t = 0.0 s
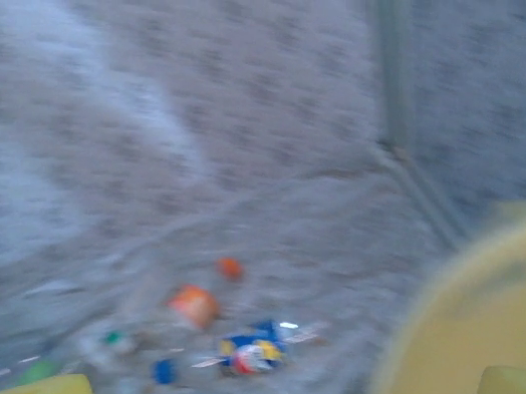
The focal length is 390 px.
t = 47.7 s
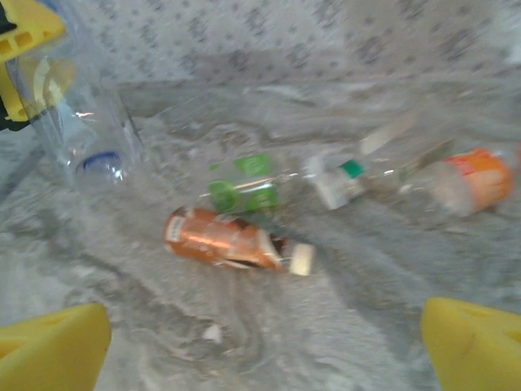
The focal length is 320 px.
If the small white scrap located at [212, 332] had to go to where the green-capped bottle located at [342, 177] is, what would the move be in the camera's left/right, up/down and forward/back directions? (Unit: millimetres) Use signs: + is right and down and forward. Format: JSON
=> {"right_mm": 139, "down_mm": -163, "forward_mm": 9}
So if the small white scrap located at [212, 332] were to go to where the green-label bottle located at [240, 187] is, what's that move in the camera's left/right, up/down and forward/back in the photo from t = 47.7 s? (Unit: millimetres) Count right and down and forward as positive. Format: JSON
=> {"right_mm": 28, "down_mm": -153, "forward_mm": 38}
